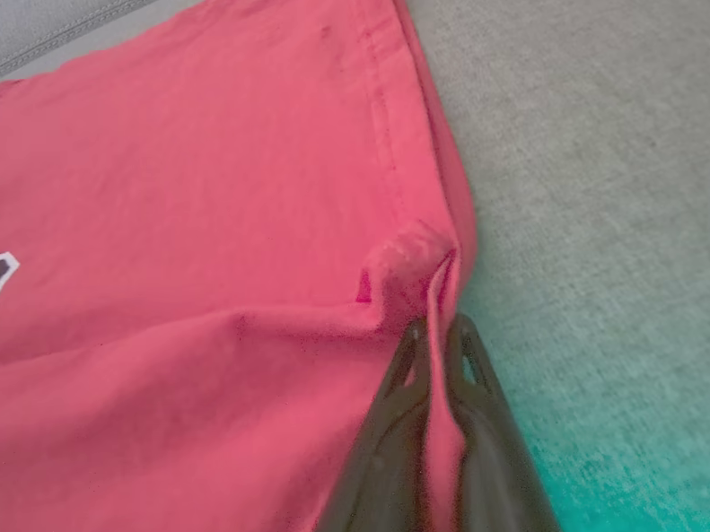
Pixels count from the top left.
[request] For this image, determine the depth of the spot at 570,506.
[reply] 3.1 inches.
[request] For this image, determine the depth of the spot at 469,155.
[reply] 5.1 inches.
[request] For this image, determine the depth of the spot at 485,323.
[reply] 4.0 inches.
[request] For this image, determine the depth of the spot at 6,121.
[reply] 8.8 inches.
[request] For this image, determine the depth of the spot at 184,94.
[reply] 7.5 inches.
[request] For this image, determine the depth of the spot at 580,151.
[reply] 4.7 inches.
